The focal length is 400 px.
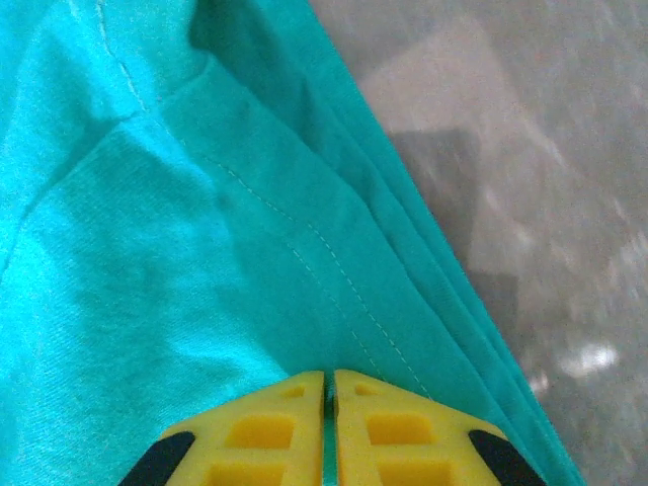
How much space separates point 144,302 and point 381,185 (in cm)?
6.4

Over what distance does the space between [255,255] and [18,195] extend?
6.4cm

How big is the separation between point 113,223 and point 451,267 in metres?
0.079

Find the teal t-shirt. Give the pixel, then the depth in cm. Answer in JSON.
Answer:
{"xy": [152, 253], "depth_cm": 9.5}

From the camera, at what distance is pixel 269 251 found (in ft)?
0.293

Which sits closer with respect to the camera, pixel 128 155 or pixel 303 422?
pixel 303 422

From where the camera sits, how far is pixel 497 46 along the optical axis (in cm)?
7.8

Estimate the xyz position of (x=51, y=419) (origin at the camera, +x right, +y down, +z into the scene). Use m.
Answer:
(-0.072, 0.047, 0.101)

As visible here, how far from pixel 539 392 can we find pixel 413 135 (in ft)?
0.205

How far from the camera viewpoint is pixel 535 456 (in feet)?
0.279

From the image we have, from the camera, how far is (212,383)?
9.4cm

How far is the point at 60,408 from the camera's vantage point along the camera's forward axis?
10.1 centimetres

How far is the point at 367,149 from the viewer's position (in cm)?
8.4

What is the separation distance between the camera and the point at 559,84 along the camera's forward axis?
77 millimetres

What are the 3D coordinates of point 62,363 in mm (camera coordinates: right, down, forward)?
(-67, 31, 99)

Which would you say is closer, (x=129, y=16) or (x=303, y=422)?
(x=303, y=422)

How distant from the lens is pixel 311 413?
0.069 m
